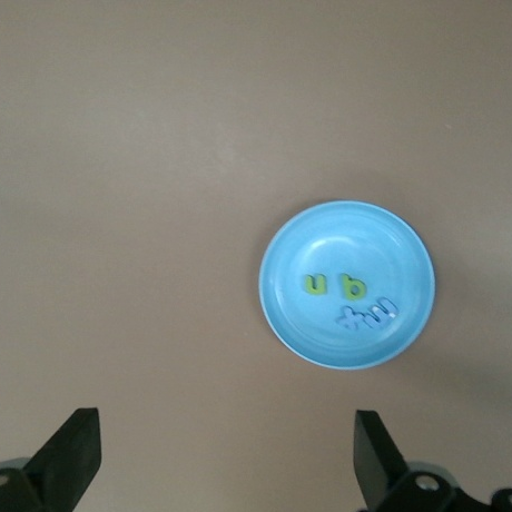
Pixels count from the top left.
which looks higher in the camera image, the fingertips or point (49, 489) The fingertips
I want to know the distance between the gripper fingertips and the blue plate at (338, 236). Around 381 mm
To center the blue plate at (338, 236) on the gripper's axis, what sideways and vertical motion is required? 111 mm right, 73 mm up
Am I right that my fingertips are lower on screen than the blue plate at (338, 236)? Yes
